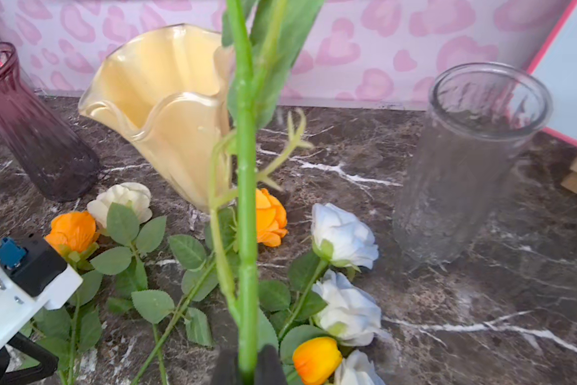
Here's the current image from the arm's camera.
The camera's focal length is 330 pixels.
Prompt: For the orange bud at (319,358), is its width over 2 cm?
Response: Yes.

